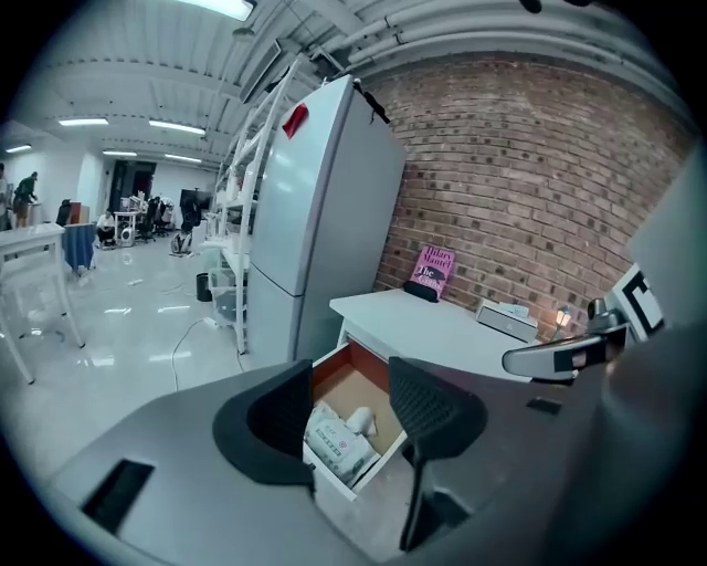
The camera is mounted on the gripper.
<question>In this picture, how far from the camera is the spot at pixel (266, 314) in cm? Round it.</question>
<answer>71 cm</answer>
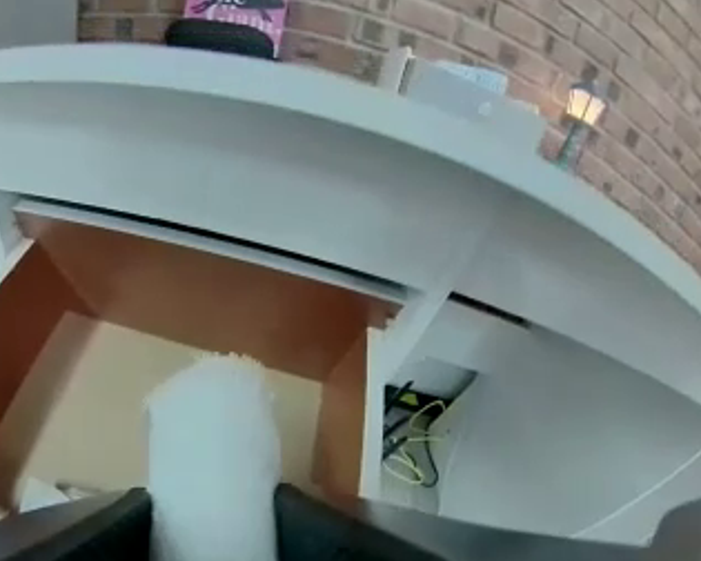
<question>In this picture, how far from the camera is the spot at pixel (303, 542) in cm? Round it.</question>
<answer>7 cm</answer>
